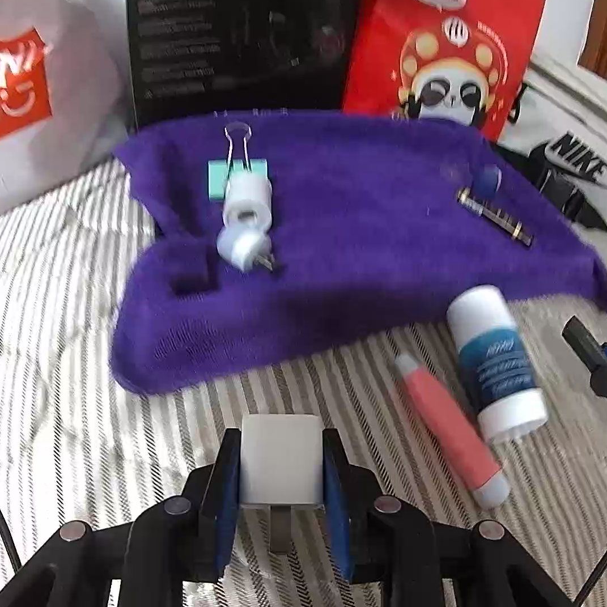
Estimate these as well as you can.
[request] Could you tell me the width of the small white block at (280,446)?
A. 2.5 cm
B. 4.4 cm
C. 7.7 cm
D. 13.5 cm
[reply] A. 2.5 cm
